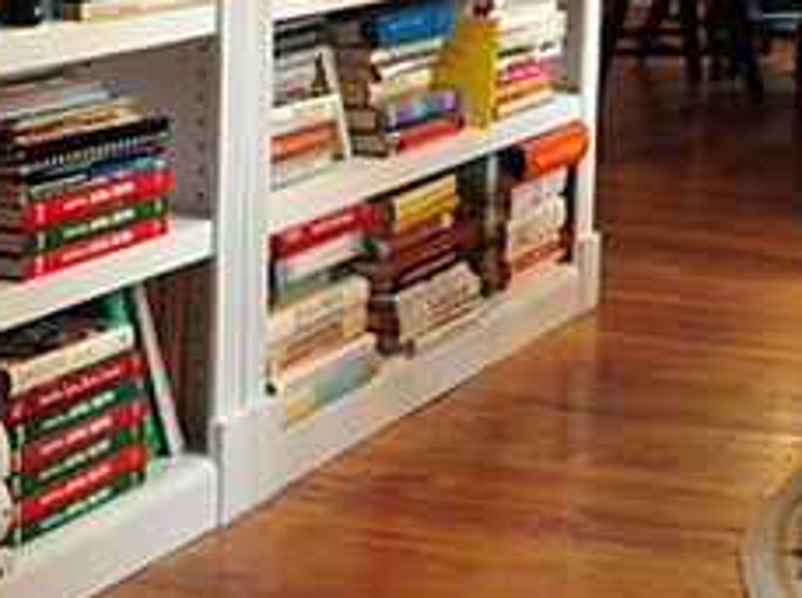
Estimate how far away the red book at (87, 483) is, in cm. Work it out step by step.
Edge pixels: (14, 513), (146, 449)
Actual size ≈ 15.3 cm
Size in the image = √((146 - 14)² + (513 - 449)²) = 147 px
Focal length ≈ 2620 px
Distance = focal length · actual size / size in the image = 2620 · 15.3 / 147 = 272.7 cm
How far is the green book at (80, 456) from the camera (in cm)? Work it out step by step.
Edge pixels: (10, 484), (149, 433)
Actual size ≈ 15.3 cm
Size in the image = √((149 - 10)² + (484 - 433)²) = 148 px
Distance = focal length · actual size / size in the image = 2620 · 15.3 / 148 = 270.9 cm
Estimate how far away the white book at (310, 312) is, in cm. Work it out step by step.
Edge pixels: (265, 330), (369, 286)
Actual size ≈ 14.0 cm
Size in the image = √((369 - 265)² + (330 - 286)²) = 113 px
Distance = focal length · actual size / size in the image = 2620 · 14.0 / 113 = 324.6 cm
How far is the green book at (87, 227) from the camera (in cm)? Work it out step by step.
Edge pixels: (24, 244), (168, 202)
Actual size ≈ 15.6 cm
Size in the image = √((168 - 24)² + (244 - 202)²) = 150 px
Distance = focal length · actual size / size in the image = 2620 · 15.6 / 150 = 272.5 cm
